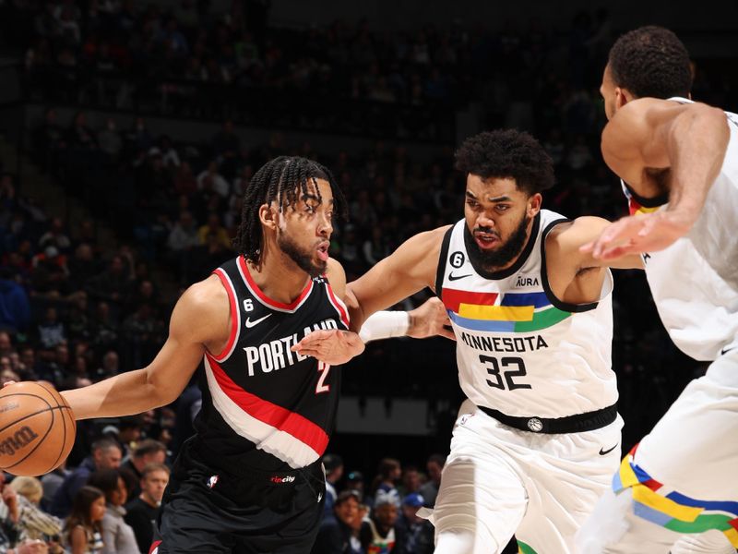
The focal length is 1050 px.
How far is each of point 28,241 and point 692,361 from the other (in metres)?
8.62

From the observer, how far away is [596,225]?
167 inches

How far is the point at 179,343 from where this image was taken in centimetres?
443

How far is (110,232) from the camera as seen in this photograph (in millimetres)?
15594

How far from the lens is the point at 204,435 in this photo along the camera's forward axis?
14.9 ft

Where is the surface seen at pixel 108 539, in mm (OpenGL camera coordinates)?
(-1835, -1848, -7410)

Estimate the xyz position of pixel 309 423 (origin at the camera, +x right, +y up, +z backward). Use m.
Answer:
(-0.26, -0.64, -4.57)

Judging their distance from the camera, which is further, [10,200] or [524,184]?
[10,200]

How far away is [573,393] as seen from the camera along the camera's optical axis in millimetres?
4449

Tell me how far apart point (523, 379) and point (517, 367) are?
0.06 meters

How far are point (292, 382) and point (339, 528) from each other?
504cm

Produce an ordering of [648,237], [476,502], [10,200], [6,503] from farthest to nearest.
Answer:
[10,200] → [6,503] → [476,502] → [648,237]

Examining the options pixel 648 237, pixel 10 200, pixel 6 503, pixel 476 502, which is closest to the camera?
pixel 648 237

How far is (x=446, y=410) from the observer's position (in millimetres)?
12586

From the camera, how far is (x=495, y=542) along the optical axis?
4344mm

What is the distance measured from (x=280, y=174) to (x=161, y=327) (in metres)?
8.27

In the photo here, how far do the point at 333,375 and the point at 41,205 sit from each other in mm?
11337

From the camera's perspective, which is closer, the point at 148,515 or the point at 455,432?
the point at 455,432

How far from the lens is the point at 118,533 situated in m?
7.49

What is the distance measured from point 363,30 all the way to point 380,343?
29.3ft

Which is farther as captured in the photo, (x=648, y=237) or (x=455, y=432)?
(x=455, y=432)

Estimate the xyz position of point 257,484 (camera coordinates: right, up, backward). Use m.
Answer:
(-0.47, -0.88, -4.46)

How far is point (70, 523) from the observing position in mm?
7258
